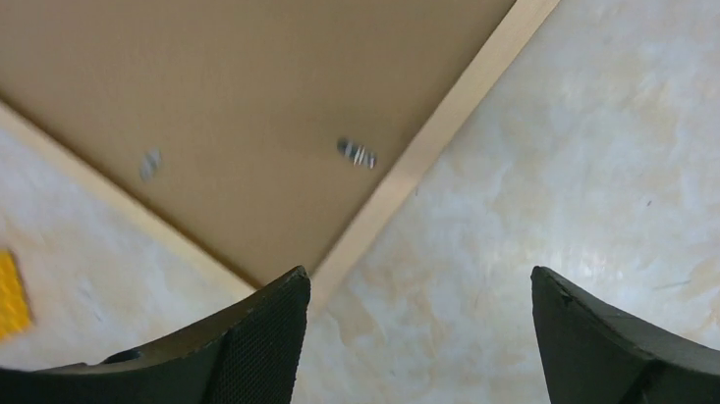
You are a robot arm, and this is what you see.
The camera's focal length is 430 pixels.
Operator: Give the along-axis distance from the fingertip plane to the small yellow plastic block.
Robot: 7.7 centimeters
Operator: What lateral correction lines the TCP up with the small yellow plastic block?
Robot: Left 29.6 centimeters
